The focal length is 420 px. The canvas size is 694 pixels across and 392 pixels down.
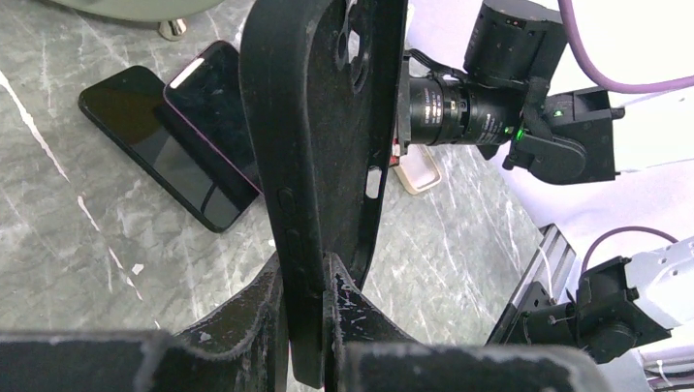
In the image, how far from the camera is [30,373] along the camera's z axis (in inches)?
1.24

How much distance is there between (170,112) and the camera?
34.2 cm

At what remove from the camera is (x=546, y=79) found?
1.105 ft

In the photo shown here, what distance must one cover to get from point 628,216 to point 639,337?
325mm

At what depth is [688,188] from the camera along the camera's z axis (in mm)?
628

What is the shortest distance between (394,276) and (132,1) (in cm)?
34.1

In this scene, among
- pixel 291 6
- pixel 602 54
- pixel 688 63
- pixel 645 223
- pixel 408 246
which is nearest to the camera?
pixel 291 6

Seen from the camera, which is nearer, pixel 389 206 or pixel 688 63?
pixel 389 206

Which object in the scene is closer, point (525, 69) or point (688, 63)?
point (525, 69)

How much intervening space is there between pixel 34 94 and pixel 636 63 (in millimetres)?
719

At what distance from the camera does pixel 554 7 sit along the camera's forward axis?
645mm

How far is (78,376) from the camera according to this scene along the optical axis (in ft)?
0.104

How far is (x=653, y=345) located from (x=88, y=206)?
2.850 ft

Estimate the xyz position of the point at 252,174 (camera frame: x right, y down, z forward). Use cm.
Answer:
(-8.4, -1.9, 36.7)

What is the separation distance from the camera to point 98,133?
0.990 feet

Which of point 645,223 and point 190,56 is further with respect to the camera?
point 645,223

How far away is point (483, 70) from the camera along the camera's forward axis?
33.8 cm

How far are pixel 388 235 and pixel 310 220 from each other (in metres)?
0.368

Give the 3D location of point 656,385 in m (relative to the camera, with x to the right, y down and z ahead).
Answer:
(0.517, 0.318, 0.706)

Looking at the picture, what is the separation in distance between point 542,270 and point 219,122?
529mm

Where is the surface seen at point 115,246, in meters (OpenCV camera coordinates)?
(-0.156, 0.034, 0.273)

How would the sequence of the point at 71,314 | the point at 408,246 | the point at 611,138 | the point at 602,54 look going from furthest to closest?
the point at 602,54 → the point at 408,246 → the point at 611,138 → the point at 71,314

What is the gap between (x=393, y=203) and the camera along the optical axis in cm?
48.9
